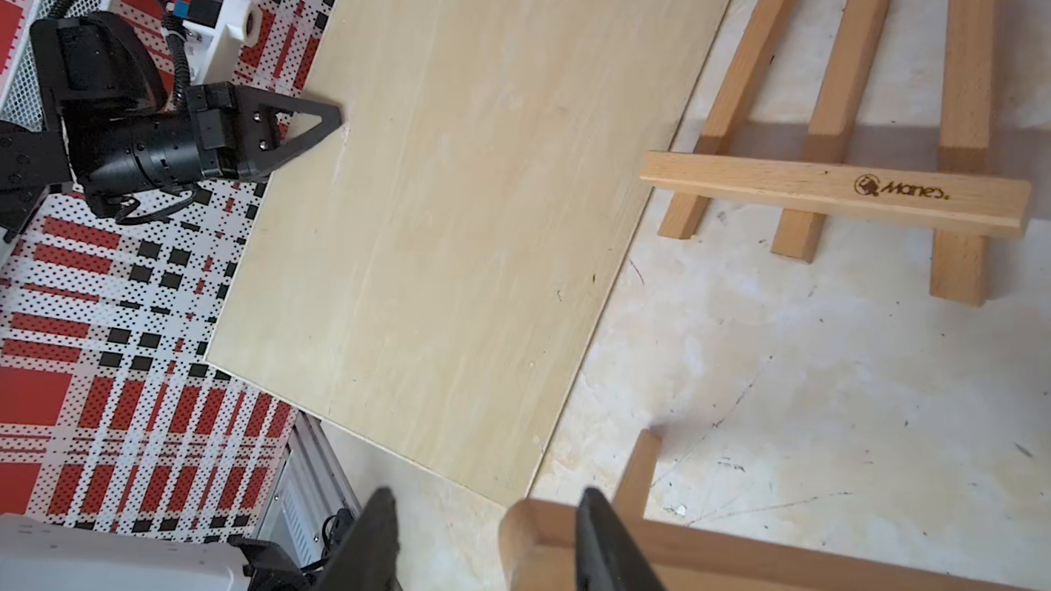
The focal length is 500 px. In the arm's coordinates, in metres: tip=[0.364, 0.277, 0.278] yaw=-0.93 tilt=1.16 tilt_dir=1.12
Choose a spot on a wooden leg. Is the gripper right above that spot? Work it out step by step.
Wooden leg: at (748, 589)
Where the gripper would land: (655, 524)
Offset right in the picture ~ 0.019 m
Offset up in the picture ~ -0.013 m
Picture right, in the arm's axes = (cos(yaw), sin(yaw)) = (cos(-0.93), sin(-0.93)) = (0.598, -0.802)
Picture up, in the arm's axes = (-sin(yaw), cos(yaw)) = (0.802, 0.598)
Move = offset right * picture right + offset up * picture up = 0.019 * (0.598, -0.802) + (-0.013) * (0.802, 0.598) = (0.001, -0.023) m
New position = tip + move = (0.364, 0.277) + (0.001, -0.023) = (0.365, 0.254) m
Distance to move = sqrt(0.001**2 + (-0.023)**2) = 0.023 m
Lined up (within 0.02 m)? 0.023 >= 0.02, so no
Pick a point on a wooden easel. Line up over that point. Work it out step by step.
Wooden easel: at (955, 201)
Where the gripper would land: (655, 524)
Offset right in the picture ~ 0.088 m
Offset up in the picture ~ 0.123 m
Picture right, in the arm's axes = (cos(yaw), sin(yaw)) = (cos(-0.93), sin(-0.93)) = (0.598, -0.802)
Picture up, in the arm's axes = (-sin(yaw), cos(yaw)) = (0.802, 0.598)
Move = offset right * picture right + offset up * picture up = 0.088 * (0.598, -0.802) + 0.123 * (0.802, 0.598) = (0.151, 0.003) m
New position = tip + move = (0.364, 0.277) + (0.151, 0.003) = (0.515, 0.280) m
Distance to move = sqrt(0.151**2 + 0.003**2) = 0.151 m
Lined up before the move (within 0.02 m)? 0.151 >= 0.02, so no
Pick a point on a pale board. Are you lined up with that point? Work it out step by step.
Pale board: at (516, 44)
Where the gripper would land: (655, 524)
Offset right in the picture ~ -0.114 m
Offset up in the picture ~ 0.326 m
Picture right, in the arm's axes = (cos(yaw), sin(yaw)) = (cos(-0.93), sin(-0.93)) = (0.598, -0.802)
Picture up, in the arm's axes = (-sin(yaw), cos(yaw)) = (0.802, 0.598)
Move = offset right * picture right + offset up * picture up = -0.114 * (0.598, -0.802) + 0.326 * (0.802, 0.598) = (0.193, 0.286) m
New position = tip + move = (0.364, 0.277) + (0.193, 0.286) = (0.557, 0.563) m
Distance to move = sqrt(0.193**2 + 0.286**2) = 0.345 m
Lined up (within 0.02 m)? 0.345 >= 0.02, so no
